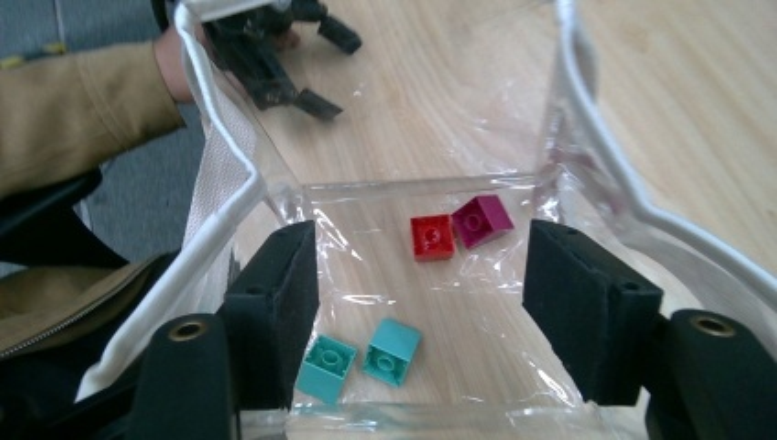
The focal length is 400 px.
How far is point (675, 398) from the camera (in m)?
0.07
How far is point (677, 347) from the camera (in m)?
0.06
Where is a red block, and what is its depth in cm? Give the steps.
Location: (433, 230)
Edges: (430, 217), (435, 259)
Span in the image = sqrt((435 - 430)**2 + (259 - 217)**2) = 42 px
True span ~ 3.4 cm
Depth = focal length * true span / span in the image = 400 * 3.4 / 42 = 32.4 cm
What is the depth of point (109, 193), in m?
1.11
